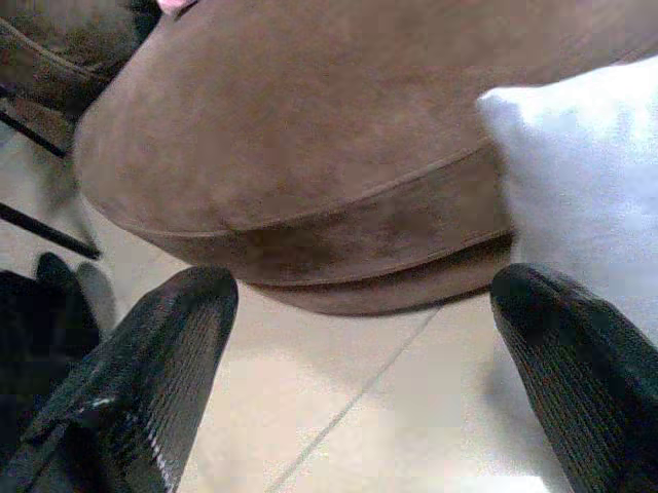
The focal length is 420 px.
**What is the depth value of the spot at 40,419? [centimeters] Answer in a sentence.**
Relative to the camera, the spot at 40,419 sits at a depth of 5.5 cm.

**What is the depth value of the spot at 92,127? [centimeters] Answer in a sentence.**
Relative to the camera, the spot at 92,127 sits at a depth of 48.7 cm.

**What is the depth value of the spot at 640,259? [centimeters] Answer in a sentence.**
Relative to the camera, the spot at 640,259 sits at a depth of 22.6 cm.

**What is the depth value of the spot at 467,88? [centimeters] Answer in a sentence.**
Relative to the camera, the spot at 467,88 sits at a depth of 26.9 cm.

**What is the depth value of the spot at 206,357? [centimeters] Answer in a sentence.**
Relative to the camera, the spot at 206,357 sits at a depth of 8.4 cm.

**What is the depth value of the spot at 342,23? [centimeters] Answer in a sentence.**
Relative to the camera, the spot at 342,23 sits at a depth of 30.9 cm.

